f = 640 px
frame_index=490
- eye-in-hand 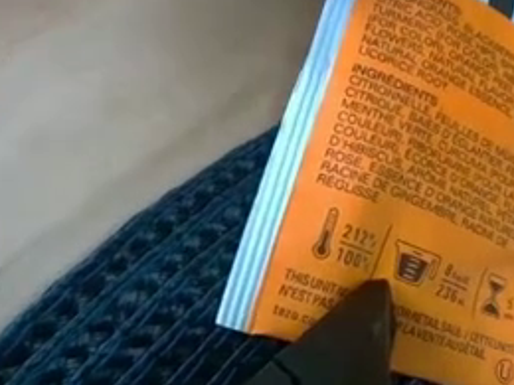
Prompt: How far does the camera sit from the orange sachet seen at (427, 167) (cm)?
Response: 10.8 cm

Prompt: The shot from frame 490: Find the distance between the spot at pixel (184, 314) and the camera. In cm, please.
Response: 9.3 cm

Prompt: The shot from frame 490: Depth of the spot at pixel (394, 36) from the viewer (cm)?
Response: 10.9 cm

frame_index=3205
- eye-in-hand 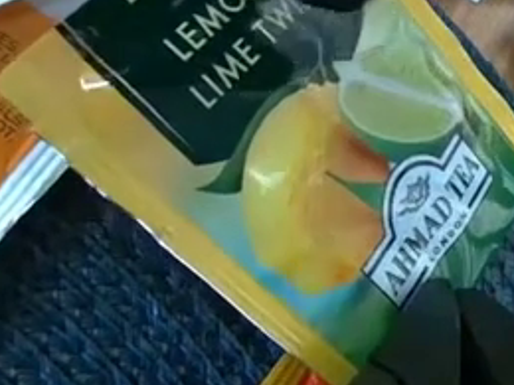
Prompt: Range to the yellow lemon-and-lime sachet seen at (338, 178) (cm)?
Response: 9.8 cm

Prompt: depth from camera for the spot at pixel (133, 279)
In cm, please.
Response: 9.2 cm

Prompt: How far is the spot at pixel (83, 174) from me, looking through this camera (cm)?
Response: 8.9 cm

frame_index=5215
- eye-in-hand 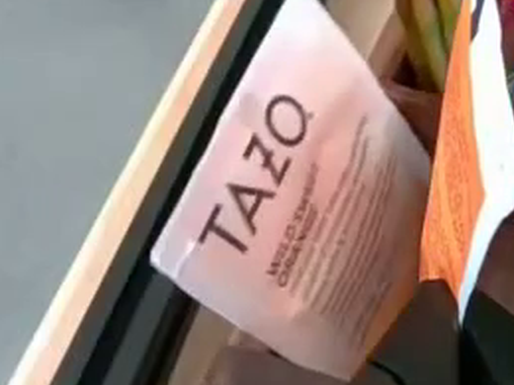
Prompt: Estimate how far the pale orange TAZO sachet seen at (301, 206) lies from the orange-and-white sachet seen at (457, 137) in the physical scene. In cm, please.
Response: 3.4 cm

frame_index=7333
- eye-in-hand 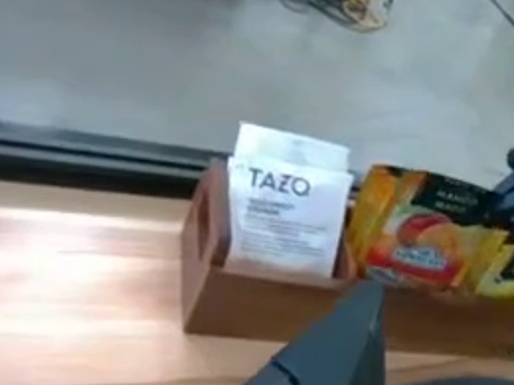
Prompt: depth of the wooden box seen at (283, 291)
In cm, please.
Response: 34.5 cm

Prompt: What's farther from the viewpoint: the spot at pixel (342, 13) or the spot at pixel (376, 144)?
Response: The spot at pixel (342, 13)

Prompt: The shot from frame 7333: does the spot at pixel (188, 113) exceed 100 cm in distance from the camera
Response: Yes

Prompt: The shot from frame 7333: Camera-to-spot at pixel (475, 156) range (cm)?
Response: 243.2 cm

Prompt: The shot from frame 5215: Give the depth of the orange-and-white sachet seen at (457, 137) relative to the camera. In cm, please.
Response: 11.1 cm

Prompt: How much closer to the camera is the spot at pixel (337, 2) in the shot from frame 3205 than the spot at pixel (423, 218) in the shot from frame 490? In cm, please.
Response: 2.2 cm

